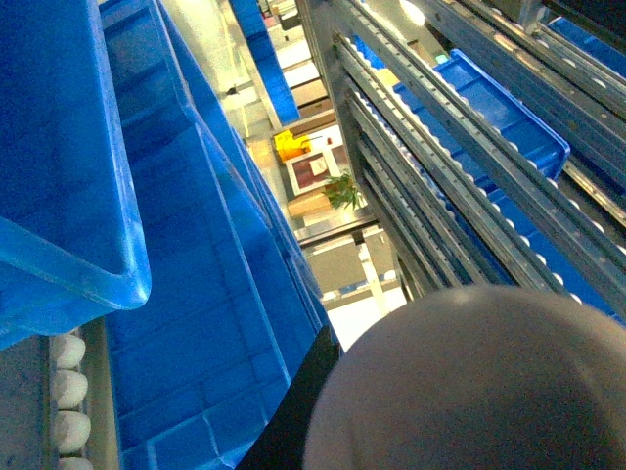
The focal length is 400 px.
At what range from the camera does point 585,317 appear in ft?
0.236

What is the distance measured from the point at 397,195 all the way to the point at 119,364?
0.854 m

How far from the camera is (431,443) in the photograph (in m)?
0.067

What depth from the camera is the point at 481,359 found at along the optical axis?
0.235ft

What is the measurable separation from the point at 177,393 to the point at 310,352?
0.934 feet

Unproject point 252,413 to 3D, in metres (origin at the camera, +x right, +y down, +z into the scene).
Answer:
(-0.057, 0.142, 0.324)

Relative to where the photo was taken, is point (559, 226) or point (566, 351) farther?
point (559, 226)

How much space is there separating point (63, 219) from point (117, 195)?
0.090 feet

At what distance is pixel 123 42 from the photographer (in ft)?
2.110

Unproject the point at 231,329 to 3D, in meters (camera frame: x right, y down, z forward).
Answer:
(-0.085, 0.080, 0.365)

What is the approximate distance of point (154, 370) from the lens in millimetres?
359

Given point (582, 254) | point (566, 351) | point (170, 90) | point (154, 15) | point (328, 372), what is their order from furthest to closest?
1. point (154, 15)
2. point (170, 90)
3. point (582, 254)
4. point (328, 372)
5. point (566, 351)

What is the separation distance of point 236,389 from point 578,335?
12.24 inches

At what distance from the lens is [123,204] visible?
17.6 cm

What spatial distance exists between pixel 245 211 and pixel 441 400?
68.1 cm

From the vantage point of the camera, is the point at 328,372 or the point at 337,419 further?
the point at 328,372

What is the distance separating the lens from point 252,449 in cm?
8.1

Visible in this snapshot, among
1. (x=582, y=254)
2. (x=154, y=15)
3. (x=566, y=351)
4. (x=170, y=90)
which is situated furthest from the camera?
(x=154, y=15)

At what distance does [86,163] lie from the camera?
7.60 inches

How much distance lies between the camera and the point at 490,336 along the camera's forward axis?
0.074m

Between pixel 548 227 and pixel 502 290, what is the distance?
1.483ft

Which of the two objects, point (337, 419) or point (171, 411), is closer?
point (337, 419)

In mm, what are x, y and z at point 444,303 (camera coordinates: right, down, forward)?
(26, 13, 83)
